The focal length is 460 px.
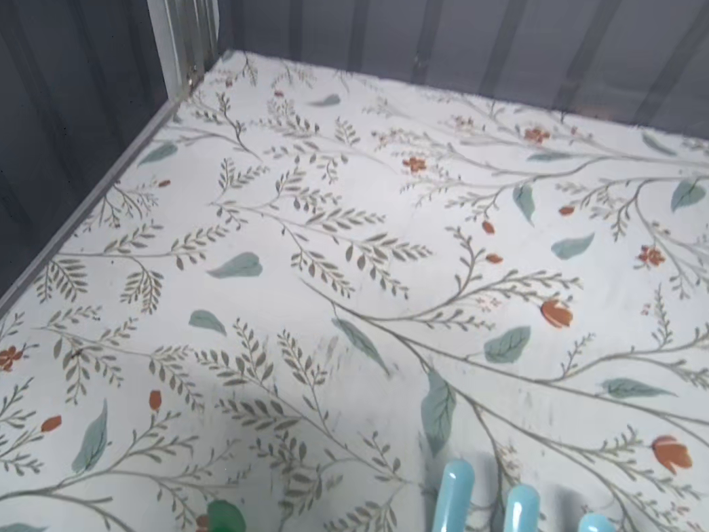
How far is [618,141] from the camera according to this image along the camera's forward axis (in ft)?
1.20

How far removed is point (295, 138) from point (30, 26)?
18.6cm

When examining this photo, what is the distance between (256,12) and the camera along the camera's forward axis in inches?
16.30

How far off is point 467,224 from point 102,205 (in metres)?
0.23

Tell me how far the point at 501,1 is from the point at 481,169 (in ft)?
0.42

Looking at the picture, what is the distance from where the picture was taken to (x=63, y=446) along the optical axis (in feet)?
0.60

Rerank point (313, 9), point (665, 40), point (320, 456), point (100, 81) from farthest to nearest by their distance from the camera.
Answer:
point (313, 9)
point (665, 40)
point (100, 81)
point (320, 456)

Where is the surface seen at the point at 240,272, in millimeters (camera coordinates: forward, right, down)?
(258, -68, 4)

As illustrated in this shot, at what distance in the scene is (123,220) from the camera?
0.27m

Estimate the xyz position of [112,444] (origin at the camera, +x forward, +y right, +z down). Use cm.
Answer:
(18.7, -11.1, 7.7)

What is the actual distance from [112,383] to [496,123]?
309 millimetres

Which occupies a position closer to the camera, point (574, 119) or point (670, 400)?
point (670, 400)

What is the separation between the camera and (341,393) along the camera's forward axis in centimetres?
22.1

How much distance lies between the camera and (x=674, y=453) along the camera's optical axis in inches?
8.96

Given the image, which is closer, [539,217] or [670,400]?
[670,400]

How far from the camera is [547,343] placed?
255 mm

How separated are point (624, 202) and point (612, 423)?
0.482 feet

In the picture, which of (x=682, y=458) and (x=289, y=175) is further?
(x=289, y=175)

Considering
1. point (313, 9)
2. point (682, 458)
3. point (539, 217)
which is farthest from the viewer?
point (313, 9)

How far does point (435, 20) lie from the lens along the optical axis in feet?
1.29

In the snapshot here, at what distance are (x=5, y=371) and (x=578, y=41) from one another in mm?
427

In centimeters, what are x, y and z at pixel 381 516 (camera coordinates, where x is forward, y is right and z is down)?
(19.0, 1.0, 9.8)

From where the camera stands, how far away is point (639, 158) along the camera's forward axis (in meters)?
0.35
